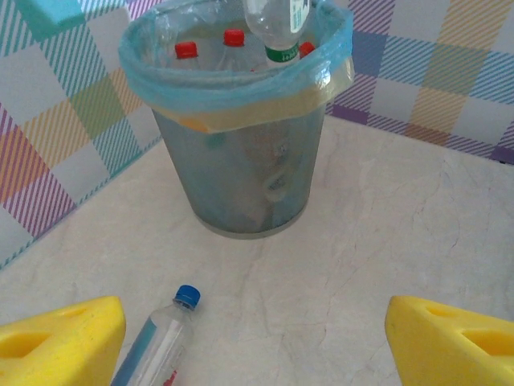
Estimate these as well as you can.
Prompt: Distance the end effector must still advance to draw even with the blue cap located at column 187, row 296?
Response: The blue cap located at column 187, row 296: 23.9 cm.

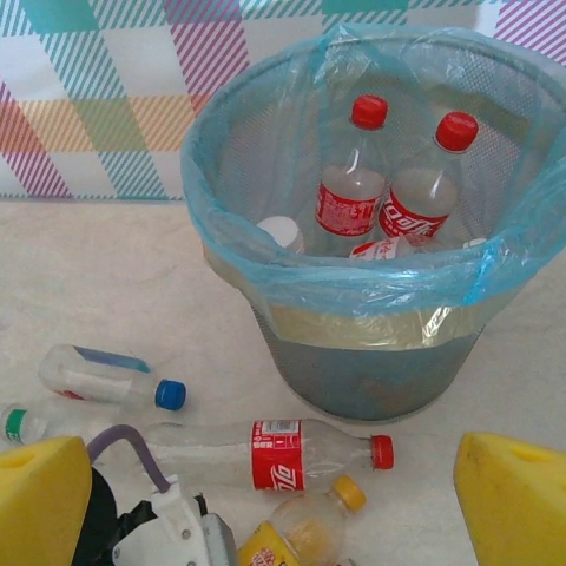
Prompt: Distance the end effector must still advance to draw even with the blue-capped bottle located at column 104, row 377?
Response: The blue-capped bottle located at column 104, row 377: 33.3 cm.

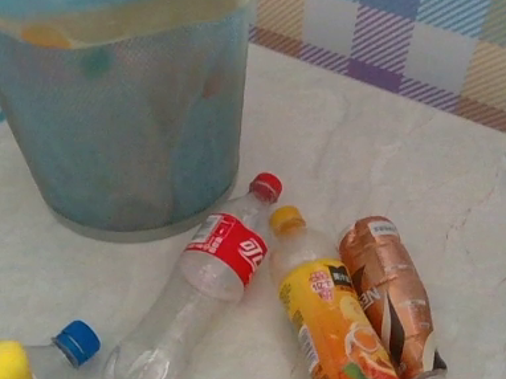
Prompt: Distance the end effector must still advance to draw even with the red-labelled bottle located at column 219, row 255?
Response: The red-labelled bottle located at column 219, row 255: 28.5 cm.

